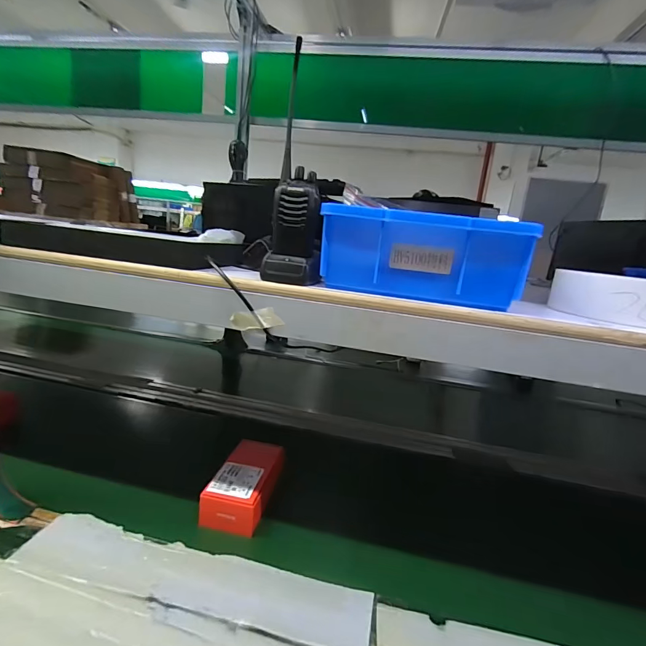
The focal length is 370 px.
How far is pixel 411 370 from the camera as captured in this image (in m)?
1.52

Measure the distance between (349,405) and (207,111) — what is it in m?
1.31

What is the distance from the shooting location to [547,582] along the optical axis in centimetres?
63.9

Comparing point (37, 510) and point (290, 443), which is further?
point (290, 443)

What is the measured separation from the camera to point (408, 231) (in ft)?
1.38

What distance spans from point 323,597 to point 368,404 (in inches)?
43.13

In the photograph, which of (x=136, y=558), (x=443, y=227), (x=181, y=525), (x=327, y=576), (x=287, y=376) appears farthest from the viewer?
(x=287, y=376)

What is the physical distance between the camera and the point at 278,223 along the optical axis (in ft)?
1.50

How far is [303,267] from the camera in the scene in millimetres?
442

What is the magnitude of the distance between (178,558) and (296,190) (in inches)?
20.92

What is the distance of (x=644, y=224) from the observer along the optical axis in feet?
2.70

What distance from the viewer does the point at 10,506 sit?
57.5cm

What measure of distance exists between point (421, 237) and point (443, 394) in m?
1.21

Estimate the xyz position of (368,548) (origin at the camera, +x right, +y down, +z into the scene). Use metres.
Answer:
(0.099, 0.494, 0.813)

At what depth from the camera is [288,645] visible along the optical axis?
1.425 ft

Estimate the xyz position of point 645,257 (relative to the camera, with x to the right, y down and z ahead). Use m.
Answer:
(0.712, -0.145, 0.819)

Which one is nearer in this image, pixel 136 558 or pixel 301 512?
pixel 136 558

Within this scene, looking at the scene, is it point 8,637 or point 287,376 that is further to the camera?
point 287,376

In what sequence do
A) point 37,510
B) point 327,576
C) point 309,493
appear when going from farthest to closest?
point 309,493
point 327,576
point 37,510

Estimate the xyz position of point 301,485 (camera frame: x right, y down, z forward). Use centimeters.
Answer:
(-5.1, 38.9, 88.7)

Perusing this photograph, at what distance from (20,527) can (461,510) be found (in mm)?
779

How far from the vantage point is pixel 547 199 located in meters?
2.18

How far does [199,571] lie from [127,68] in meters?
2.02
